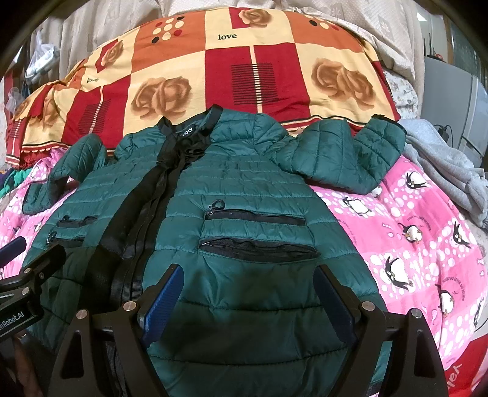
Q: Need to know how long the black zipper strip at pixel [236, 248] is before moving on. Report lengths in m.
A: 0.113 metres
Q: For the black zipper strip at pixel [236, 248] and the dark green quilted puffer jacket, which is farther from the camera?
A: The black zipper strip
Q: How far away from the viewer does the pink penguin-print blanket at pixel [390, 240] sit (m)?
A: 0.211 metres
